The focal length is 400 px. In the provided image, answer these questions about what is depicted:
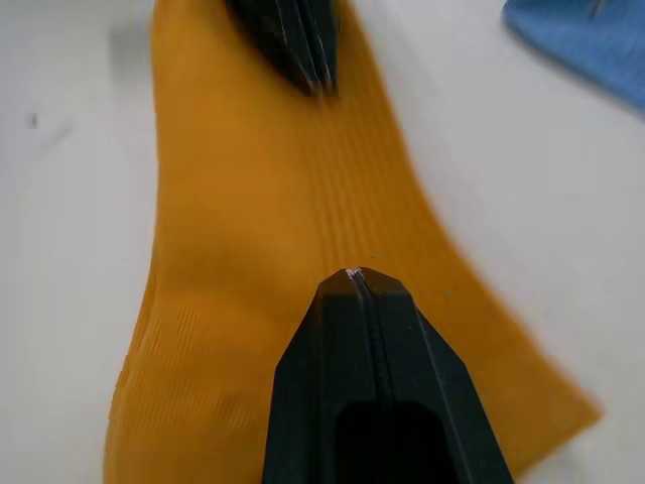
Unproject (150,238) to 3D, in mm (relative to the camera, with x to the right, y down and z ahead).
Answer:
(-48, 0, 110)

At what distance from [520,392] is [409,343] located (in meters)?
0.039

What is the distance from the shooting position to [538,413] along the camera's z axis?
3.24 inches

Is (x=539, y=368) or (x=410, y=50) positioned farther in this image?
(x=410, y=50)

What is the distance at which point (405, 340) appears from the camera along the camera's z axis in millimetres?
65

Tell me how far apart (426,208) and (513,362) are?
0.052m

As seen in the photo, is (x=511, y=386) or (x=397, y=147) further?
(x=397, y=147)

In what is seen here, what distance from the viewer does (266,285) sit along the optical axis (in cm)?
10.0

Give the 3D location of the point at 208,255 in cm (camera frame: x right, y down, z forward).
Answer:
(-2.9, 0.4, 10.1)

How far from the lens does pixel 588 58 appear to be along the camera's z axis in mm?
173

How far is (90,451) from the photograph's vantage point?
0.082 meters

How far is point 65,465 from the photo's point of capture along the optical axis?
81mm

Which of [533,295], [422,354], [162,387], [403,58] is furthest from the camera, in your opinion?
[403,58]

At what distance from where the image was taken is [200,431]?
0.081 metres

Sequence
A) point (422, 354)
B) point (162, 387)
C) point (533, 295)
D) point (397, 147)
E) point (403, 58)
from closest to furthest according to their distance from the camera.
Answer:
point (422, 354)
point (162, 387)
point (533, 295)
point (397, 147)
point (403, 58)

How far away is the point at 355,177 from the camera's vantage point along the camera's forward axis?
125mm

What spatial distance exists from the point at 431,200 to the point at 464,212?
0.011 metres

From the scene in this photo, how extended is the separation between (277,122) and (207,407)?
0.089 m

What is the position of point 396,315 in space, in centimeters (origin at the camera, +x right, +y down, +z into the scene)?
(1.3, 1.3, 6.9)

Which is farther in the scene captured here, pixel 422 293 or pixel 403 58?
pixel 403 58

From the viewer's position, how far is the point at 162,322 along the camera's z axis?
93mm

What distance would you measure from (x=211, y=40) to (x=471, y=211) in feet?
0.361
